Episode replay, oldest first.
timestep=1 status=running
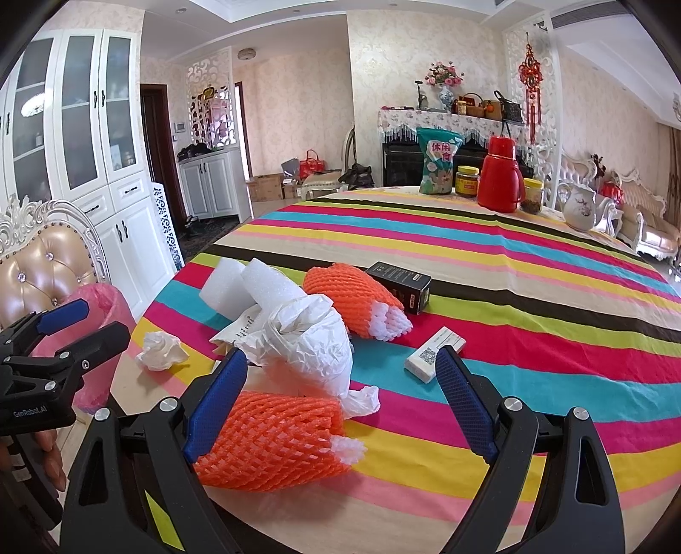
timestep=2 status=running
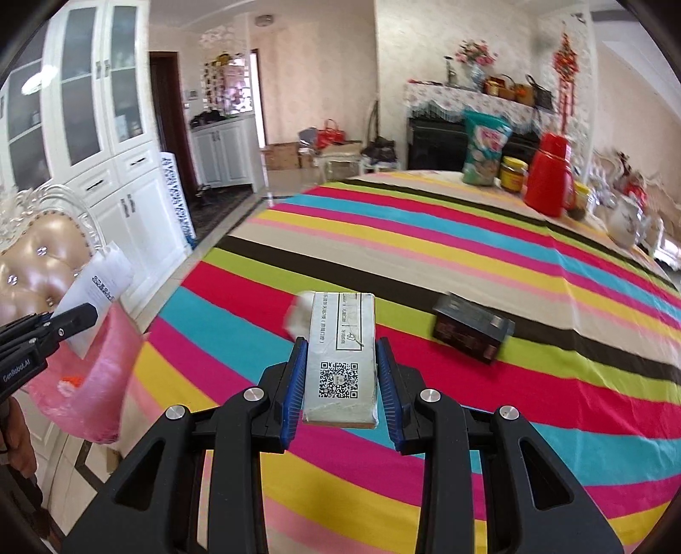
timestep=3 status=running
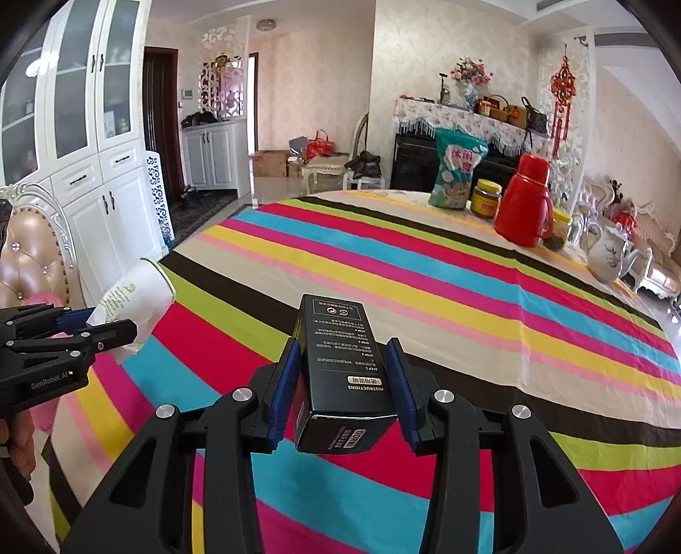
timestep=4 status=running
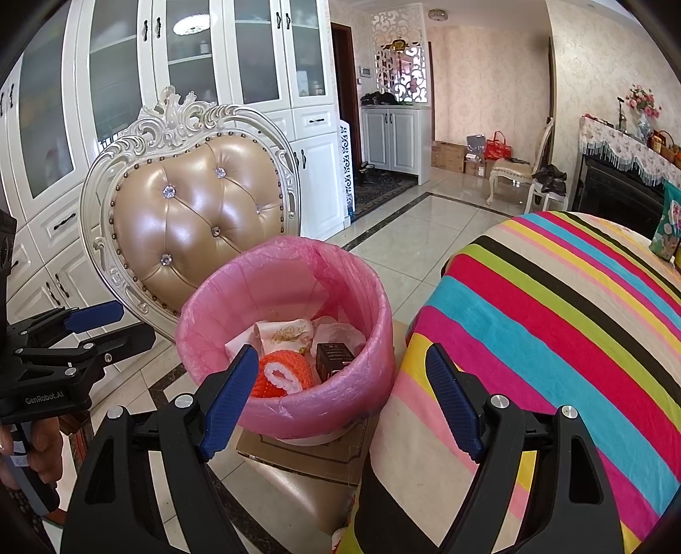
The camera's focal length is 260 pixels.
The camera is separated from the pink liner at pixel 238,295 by 36.5 centimetres.
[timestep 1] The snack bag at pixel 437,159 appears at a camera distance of 76.9 centimetres.
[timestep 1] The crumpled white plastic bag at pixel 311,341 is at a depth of 17.3 centimetres.
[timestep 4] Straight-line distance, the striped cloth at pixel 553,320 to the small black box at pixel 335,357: 29.5 centimetres.
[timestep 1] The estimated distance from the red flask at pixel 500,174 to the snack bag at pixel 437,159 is 22.3 centimetres.
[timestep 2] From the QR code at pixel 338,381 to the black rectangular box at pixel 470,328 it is 18.8 centimetres.
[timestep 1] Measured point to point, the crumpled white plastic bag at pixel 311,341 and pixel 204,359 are 18.7 centimetres apart.
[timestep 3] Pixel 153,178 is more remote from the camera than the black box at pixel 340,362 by 147.6 centimetres.
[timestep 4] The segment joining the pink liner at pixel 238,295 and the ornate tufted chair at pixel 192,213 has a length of 22.5 centimetres.
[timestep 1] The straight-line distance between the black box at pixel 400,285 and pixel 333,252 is 20.6 centimetres.
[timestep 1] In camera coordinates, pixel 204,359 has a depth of 27.6 centimetres.
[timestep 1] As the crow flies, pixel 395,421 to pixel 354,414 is 4.0 centimetres.
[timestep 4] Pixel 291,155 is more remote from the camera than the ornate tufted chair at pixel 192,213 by 17.2 centimetres.
